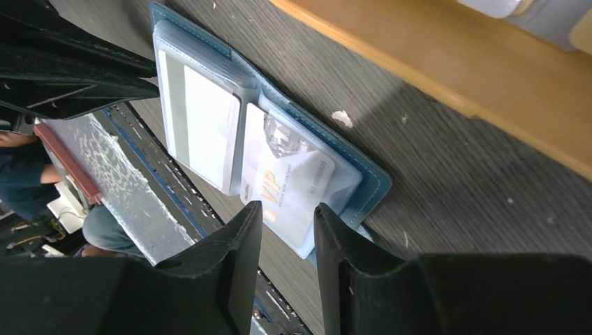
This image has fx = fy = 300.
Query: Where does the card holder at (375,184) sit laterally compared with the fingertips? Report lengths in m. Just the number. Count right as positive.
Result: 0.038
Query: In gripper-forward terms, how far away is the white VIP credit card at (288,169) from the tips? Report lengths in m. Just the number.
Result: 0.018
Query: Estimate how far from the lens the card holder at (375,184) is. Report lengths in m. Just the number.
Result: 0.128
